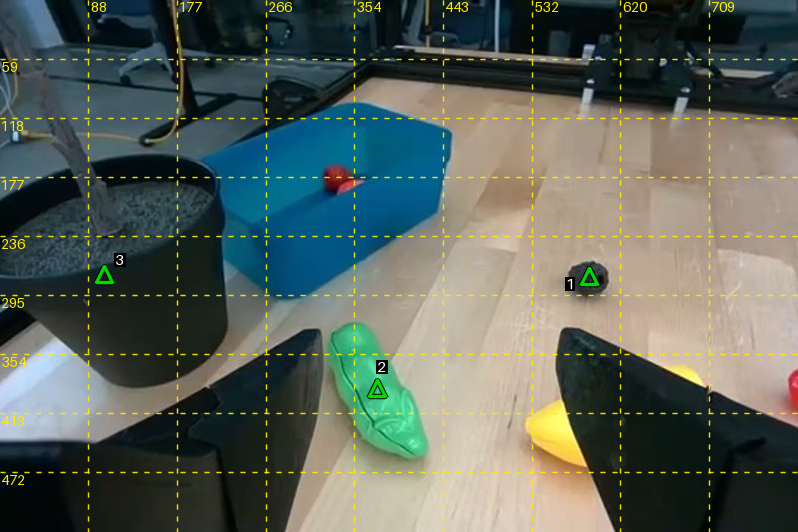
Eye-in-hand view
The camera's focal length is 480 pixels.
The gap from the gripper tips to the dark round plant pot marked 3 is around 17 centimetres.
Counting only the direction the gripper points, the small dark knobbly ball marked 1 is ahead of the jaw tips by 20 centimetres.
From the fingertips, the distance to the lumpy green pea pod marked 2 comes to 13 centimetres.
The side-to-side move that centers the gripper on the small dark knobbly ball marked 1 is 12 centimetres to the right.
